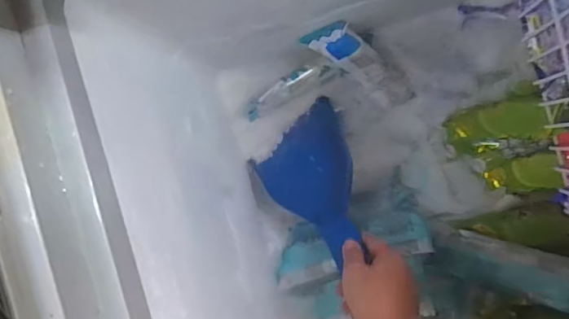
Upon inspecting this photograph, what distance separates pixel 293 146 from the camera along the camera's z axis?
623mm

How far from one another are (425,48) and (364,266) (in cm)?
26.1

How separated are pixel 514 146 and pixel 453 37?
0.488ft

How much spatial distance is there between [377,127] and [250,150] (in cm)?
15.8

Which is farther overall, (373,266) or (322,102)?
(322,102)

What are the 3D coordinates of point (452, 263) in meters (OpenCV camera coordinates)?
(0.191, 0.119, 0.581)

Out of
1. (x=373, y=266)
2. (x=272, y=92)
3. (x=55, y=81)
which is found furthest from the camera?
(x=272, y=92)

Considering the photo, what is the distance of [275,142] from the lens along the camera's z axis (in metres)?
0.640

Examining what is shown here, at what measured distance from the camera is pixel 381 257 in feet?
1.701

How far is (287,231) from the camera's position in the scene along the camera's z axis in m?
0.659

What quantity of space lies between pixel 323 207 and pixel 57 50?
0.405 meters

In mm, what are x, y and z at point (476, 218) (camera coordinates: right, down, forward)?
(228, 70, 605)

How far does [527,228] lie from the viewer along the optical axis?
1.841 feet

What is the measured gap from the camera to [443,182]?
2.037 feet

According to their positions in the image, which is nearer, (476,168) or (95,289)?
(95,289)

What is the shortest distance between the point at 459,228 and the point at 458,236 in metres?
0.019

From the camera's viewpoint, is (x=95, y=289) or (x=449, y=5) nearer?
(x=95, y=289)

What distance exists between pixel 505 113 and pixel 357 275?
0.260m

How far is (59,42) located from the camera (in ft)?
0.795

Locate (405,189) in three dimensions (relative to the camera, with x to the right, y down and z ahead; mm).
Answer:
(148, 36, 625)

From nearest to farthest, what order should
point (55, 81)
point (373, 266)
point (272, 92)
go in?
point (55, 81) → point (373, 266) → point (272, 92)

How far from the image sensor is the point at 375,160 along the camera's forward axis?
63.0cm

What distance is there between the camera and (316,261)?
60.9 centimetres
